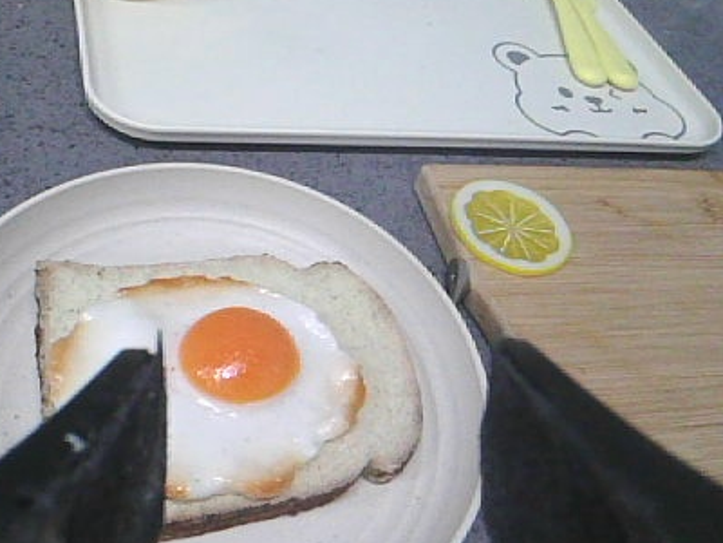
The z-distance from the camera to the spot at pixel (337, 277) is thirty-six centimetres.
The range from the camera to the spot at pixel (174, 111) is forty-three centimetres.
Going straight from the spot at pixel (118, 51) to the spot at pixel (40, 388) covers twenty-one centimetres.
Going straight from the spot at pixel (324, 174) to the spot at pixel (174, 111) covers eight centimetres.
